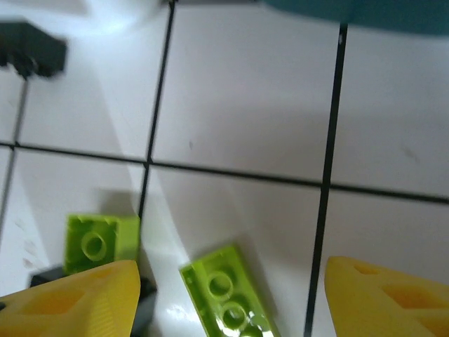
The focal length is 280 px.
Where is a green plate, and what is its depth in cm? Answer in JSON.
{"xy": [226, 295], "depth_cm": 13.3}
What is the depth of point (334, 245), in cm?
13.8
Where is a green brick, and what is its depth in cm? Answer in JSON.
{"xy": [102, 242], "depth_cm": 14.5}
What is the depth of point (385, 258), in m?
0.13
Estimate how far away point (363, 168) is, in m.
0.14
